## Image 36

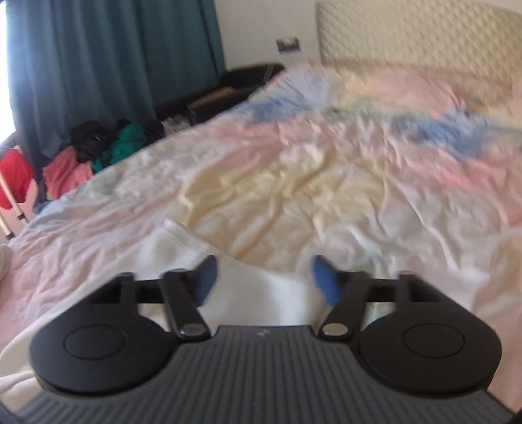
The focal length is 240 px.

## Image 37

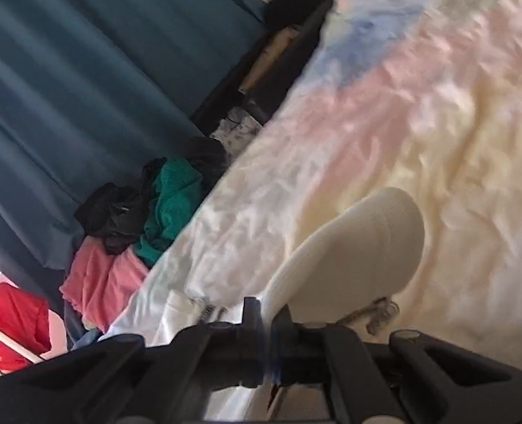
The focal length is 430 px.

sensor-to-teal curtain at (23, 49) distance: 140.5 cm
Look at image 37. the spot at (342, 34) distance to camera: 78.8 cm
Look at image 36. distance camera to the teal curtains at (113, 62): 110.7 cm
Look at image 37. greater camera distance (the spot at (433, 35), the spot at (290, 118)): The spot at (290, 118)
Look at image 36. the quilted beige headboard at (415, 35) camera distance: 65.2 cm
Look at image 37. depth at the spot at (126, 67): 153.7 cm
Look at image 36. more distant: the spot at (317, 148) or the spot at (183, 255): The spot at (317, 148)
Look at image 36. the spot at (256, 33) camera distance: 133.9 cm
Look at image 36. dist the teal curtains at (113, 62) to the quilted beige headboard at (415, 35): 161.1 cm
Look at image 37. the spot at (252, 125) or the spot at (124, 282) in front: The spot at (124, 282)
